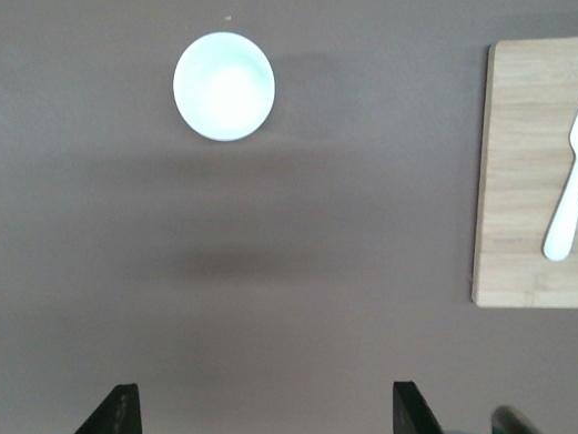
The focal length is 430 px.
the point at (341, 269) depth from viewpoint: 42 cm
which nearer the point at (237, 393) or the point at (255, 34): the point at (255, 34)
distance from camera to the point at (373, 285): 42 cm
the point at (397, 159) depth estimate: 40 cm
